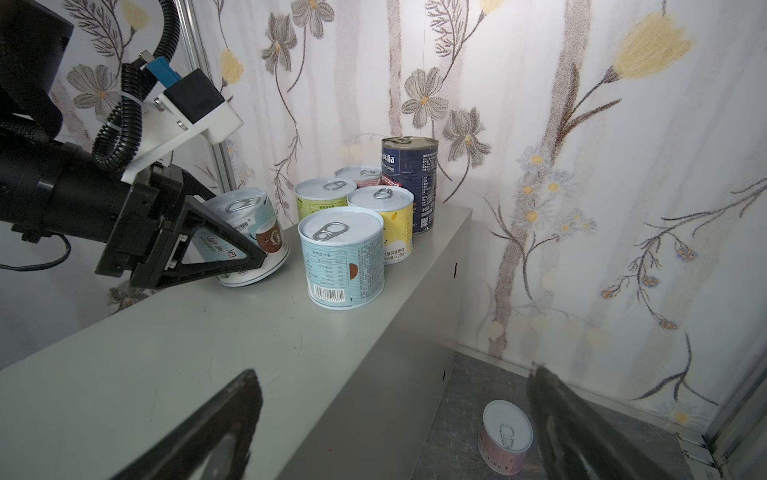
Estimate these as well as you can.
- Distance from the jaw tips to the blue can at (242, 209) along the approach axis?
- 6.8 in
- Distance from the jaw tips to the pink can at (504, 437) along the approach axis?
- 7.0 in
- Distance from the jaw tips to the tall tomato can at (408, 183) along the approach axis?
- 10.1 in
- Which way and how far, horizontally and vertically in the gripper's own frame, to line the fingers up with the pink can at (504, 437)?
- right by 6.9 in, down by 14.6 in
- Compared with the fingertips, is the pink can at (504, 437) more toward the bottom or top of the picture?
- bottom
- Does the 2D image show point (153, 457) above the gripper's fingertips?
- no
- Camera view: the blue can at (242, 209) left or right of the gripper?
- left
